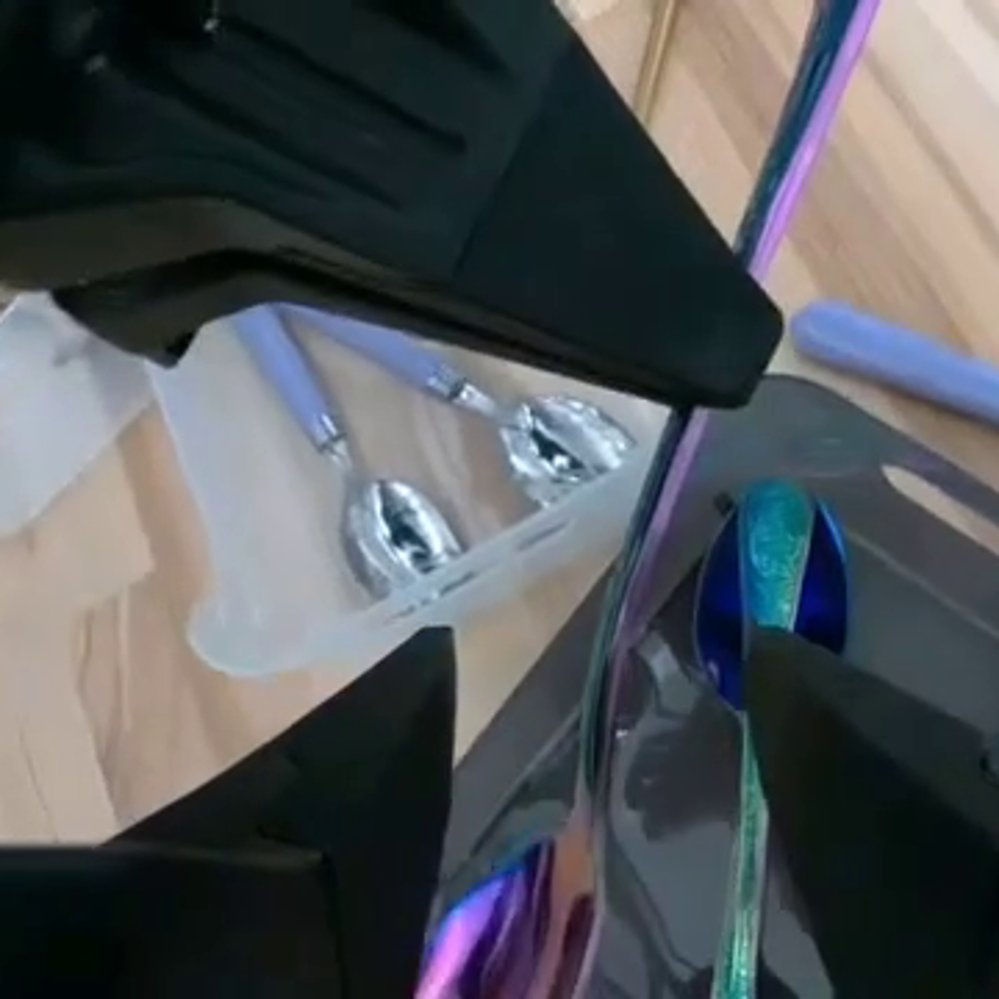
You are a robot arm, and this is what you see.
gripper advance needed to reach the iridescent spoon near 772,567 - 14 cm
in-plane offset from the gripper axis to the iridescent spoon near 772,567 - 6 cm right, 5 cm down
